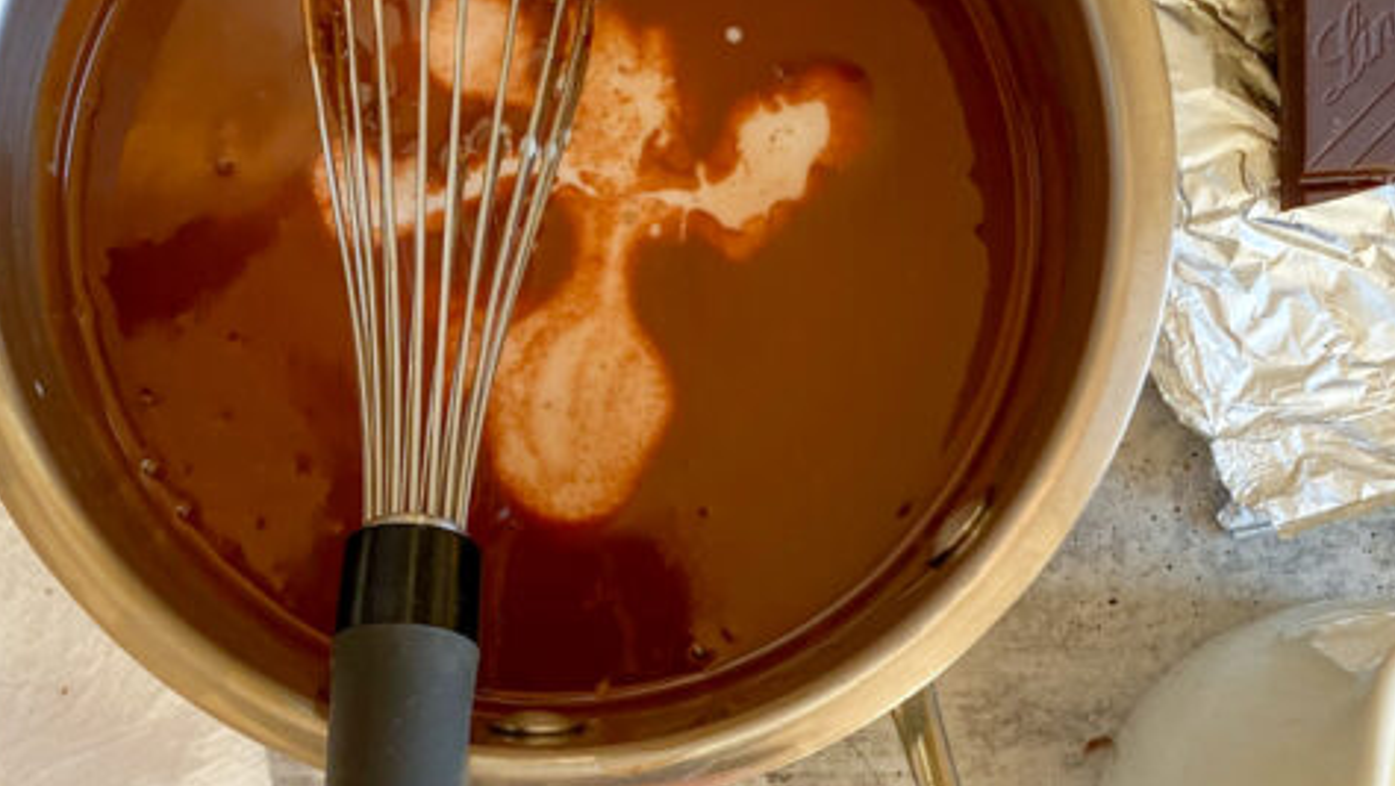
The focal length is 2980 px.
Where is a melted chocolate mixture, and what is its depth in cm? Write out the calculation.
Location: (728, 313)
Edge pixels: (57, 151), (1034, 260)
Apparent size = sqrt((1034 - 57)**2 + (260 - 151)**2) = 983 px
Physical size ~ 13.8 cm
Depth = focal length * physical size / apparent size = 2980 * 13.8 / 983 = 41.8 cm
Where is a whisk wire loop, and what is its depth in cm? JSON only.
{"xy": [442, 95], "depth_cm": 42.2}
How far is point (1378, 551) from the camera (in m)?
0.51
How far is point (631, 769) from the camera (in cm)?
38.6
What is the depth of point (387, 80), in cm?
40.4
